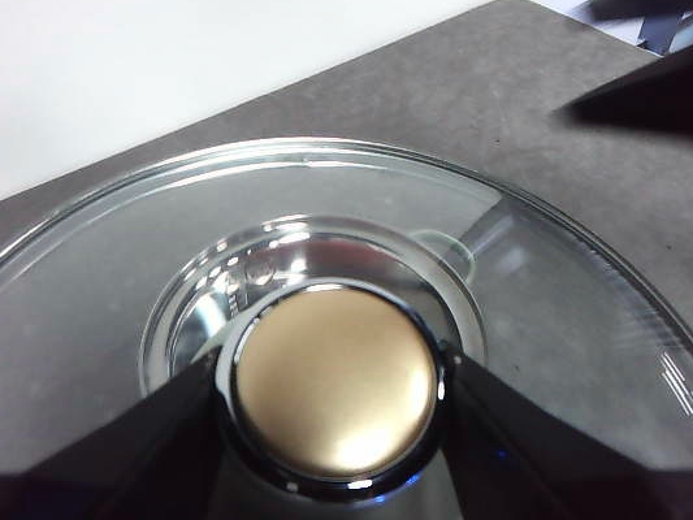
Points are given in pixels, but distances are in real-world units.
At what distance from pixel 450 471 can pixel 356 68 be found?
2.989 feet

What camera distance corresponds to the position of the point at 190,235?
200 mm

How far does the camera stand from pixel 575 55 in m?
0.97

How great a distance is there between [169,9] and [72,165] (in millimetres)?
239

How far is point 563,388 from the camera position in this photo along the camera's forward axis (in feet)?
0.62

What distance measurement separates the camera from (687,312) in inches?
23.94

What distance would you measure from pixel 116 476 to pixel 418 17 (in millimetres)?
1049

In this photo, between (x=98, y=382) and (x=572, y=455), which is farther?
(x=98, y=382)

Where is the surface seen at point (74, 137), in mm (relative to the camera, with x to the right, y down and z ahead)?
(-348, -158, 748)

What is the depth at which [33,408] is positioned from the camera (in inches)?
6.81

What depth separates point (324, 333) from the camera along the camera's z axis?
4.34 inches

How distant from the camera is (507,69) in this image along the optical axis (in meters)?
0.94

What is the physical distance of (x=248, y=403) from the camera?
0.332 ft

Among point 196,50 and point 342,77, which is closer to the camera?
point 196,50

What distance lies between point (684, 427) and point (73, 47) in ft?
2.37

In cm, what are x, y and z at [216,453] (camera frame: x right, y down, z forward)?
(-2.5, 3.7, 11.4)

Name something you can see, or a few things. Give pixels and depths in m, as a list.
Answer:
- rounded knob (336, 389): 0.103 m
- lid (336, 320): 0.112 m

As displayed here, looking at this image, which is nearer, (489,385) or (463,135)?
(489,385)
